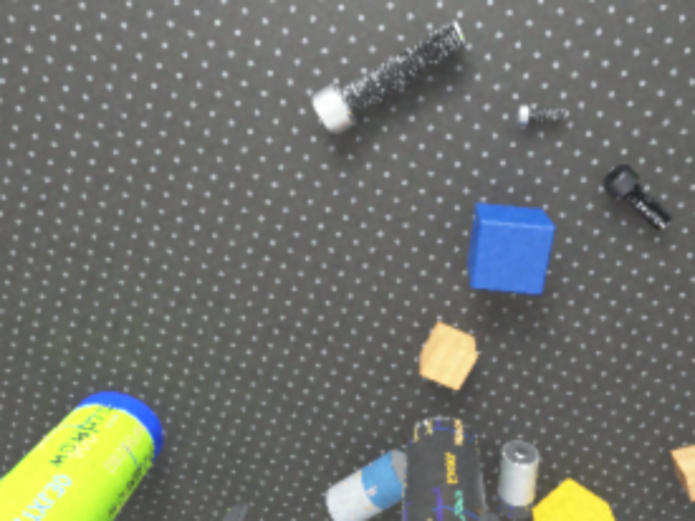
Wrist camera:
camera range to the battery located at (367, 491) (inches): 14.7
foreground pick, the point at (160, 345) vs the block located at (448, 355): block located at (448, 355)
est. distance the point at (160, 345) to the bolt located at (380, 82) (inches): 9.4
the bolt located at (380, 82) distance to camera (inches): 11.4
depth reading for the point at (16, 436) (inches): 17.3
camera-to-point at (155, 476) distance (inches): 17.1
